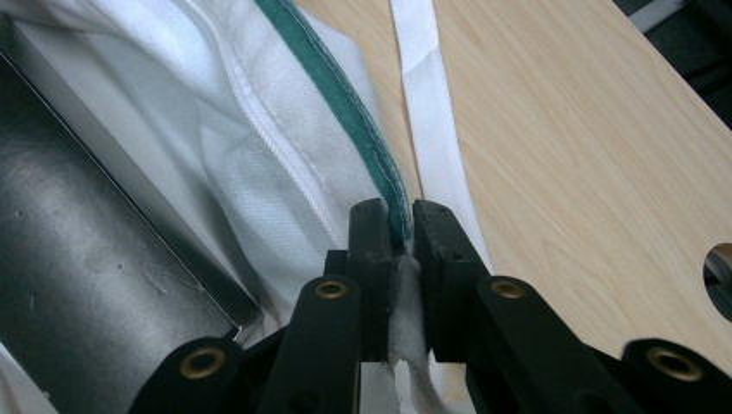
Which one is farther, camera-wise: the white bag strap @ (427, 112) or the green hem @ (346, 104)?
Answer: The white bag strap.
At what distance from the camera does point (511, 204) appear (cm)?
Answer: Approximately 21 cm.
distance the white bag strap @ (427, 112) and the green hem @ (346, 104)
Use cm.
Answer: Approximately 13 cm.
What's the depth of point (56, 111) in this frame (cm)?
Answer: Approximately 12 cm.
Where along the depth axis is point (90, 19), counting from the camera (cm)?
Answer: Approximately 17 cm.
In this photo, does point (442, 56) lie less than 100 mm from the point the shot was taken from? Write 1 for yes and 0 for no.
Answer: 0
